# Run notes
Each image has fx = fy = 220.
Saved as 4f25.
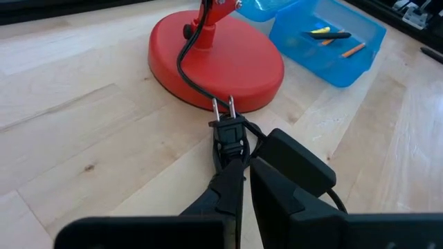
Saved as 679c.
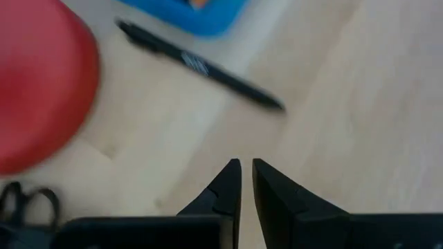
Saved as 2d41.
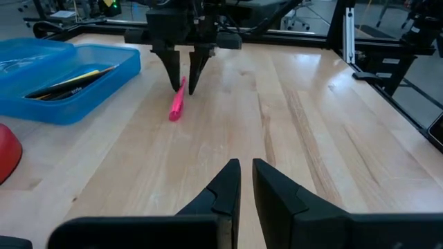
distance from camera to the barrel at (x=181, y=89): 37 centimeters
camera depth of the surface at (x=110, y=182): 23 centimeters
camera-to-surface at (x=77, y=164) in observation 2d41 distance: 24 centimeters
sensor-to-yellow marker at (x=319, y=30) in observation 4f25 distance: 36 centimeters
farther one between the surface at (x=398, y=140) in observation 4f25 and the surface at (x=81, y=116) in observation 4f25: the surface at (x=398, y=140) in observation 4f25
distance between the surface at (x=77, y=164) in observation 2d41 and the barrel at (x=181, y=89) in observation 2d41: 19 centimeters
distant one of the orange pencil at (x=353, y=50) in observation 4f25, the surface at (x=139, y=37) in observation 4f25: the orange pencil at (x=353, y=50) in observation 4f25
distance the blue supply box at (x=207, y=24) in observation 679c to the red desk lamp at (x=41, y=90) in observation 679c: 12 centimeters
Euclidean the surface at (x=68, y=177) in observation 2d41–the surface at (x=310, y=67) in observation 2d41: 50 centimeters
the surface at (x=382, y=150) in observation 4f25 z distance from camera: 24 centimeters
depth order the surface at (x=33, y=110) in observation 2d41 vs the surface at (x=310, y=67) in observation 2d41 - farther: the surface at (x=310, y=67) in observation 2d41
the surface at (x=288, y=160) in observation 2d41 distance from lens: 27 centimeters
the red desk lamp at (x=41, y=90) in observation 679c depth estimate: 15 centimeters
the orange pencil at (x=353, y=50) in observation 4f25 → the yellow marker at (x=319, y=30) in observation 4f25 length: 6 centimeters
